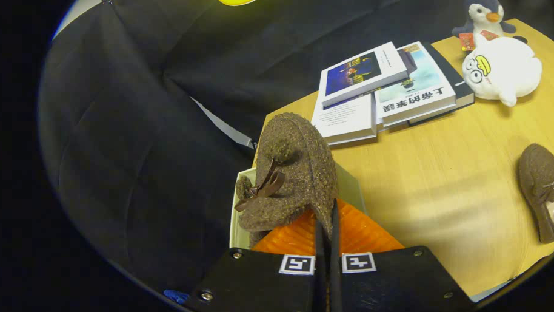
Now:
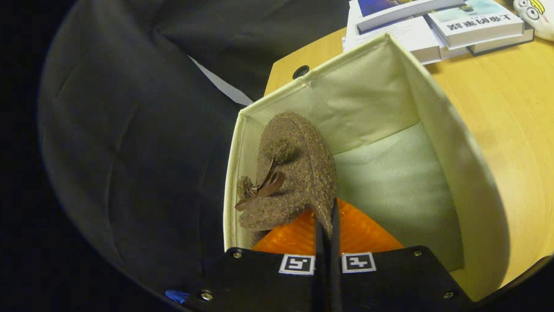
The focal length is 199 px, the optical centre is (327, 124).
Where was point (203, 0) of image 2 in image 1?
[206, 56]
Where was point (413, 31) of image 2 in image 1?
[357, 112]
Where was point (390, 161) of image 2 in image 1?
hidden
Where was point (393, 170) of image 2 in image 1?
hidden
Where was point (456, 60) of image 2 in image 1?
[393, 130]
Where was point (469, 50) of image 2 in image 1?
[405, 121]
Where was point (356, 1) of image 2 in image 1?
[326, 72]
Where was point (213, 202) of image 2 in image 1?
[215, 224]
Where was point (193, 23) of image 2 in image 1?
[198, 75]
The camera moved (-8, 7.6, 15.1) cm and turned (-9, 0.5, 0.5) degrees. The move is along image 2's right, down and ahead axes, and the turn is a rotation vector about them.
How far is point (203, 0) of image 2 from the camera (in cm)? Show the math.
Match in image 1: (206, 56)
Lens distortion: too large to triangulate
Estimated depth ≈ 45.1 cm
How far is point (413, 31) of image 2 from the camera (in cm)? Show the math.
Match in image 1: (357, 112)
Lens distortion: too large to triangulate
Estimated depth ≈ 27.8 cm
